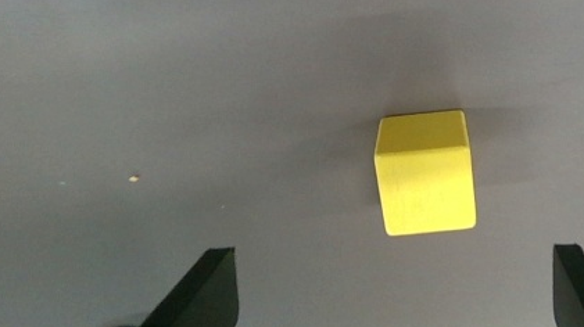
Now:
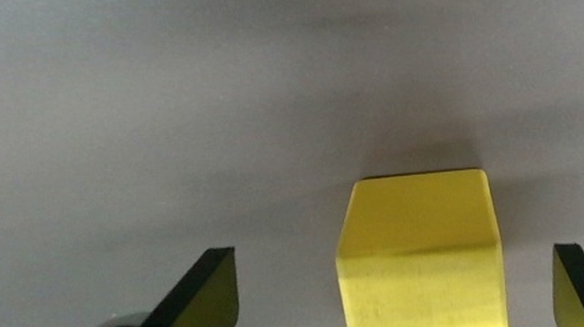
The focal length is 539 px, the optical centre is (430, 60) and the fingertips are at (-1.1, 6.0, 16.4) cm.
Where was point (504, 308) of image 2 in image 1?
[472, 187]
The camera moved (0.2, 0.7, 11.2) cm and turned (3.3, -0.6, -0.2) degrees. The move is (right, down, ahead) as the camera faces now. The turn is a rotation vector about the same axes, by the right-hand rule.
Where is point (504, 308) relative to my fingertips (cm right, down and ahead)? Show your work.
Match in image 1: (472, 187)
Lens distortion: small
Without the rotation = (472, 187) rotated by (-3.3, 0.6, 0.2) degrees = (478, 221)
Disparity in y = 221 - 308 = -87 px
Pixels from centre = 221 - 60 = 161 px
Depth = (focal length * move down - pixels from centre * move ahead) / disparity = (539 * 0.7 - 161 * 11.2) / (-87) = (377.3 - 1803.2) / (-87) = -1425.9 / (-87) = 16.4 cm
Right of the camera = (x - centre x) * depth / focal length = (504 - 430) * 16.4 / 539 = 2.3 cm
Down from the camera = (y - centre y) * depth / focal length = (308 - 60) * 16.4 / 539 = 7.5 cm
Offset = (right, down, depth) - fingertips = (2.3, 7.5, 16.4) - (-1.1, 6.0, 16.4) = (3.4, 1.5, 0.0) cm
Is that point where the fingertips would close? maybe
